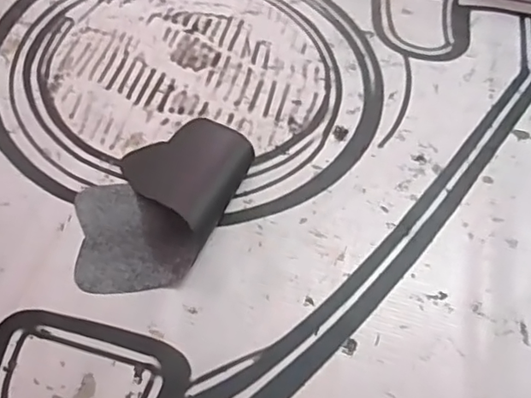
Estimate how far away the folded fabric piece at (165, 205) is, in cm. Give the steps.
Endpoints: (204, 118), (95, 294)
Real size ≈ 16.1 cm
Size in the image = √((204 - 95)² + (294 - 118)²) = 207 px
Focal length ≈ 560 px
Depth = focal length · real size / size in the image = 560 · 16.1 / 207 = 43.6 cm
